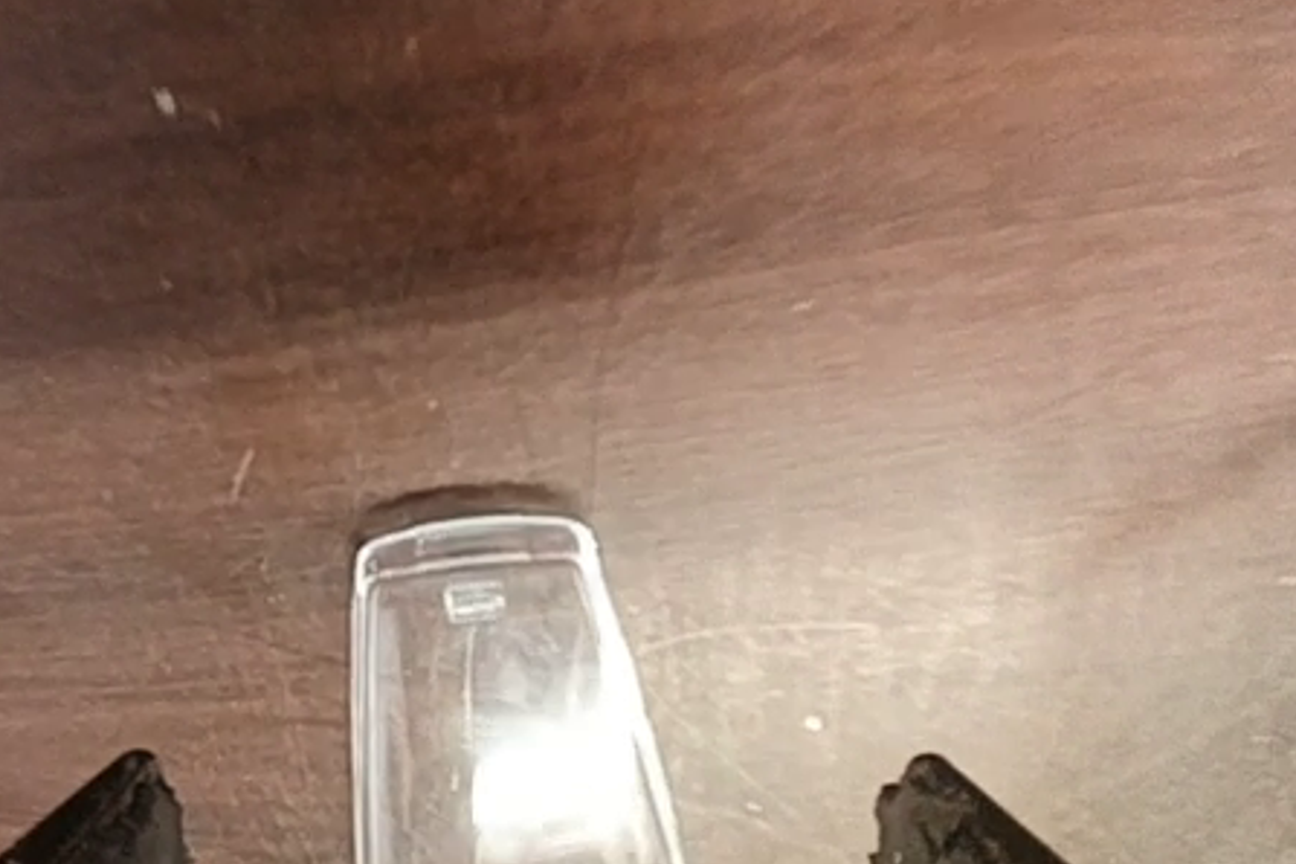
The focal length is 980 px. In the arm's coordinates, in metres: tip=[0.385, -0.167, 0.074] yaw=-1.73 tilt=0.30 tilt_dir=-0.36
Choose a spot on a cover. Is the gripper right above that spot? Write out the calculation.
Cover: pixel (511, 749)
Going straight down, the gripper lands at: (508, 589)
Error right in the image ~ 0.001 m
Error up in the image ~ -0.032 m
Image right, in the arm's axes = (cos(yaw), sin(yaw)) = (cos(-1.73), sin(-1.73)) = (-0.159, -0.987)
Image up, in the arm's axes = (-sin(yaw), cos(yaw)) = (0.987, -0.159)
Move = error right * image right + error up * image up = 0.001 * (-0.159, -0.987) + (-0.032) * (0.987, -0.159) = (-0.032, 0.004) m
New position = tip + move = (0.385, -0.167) + (-0.032, 0.004) = (0.353, -0.163) m
Distance to move = sqrt((-0.032)**2 + 0.004**2) = 0.032 m
Lined up (within 0.02 m)? 0.032 >= 0.02, so no
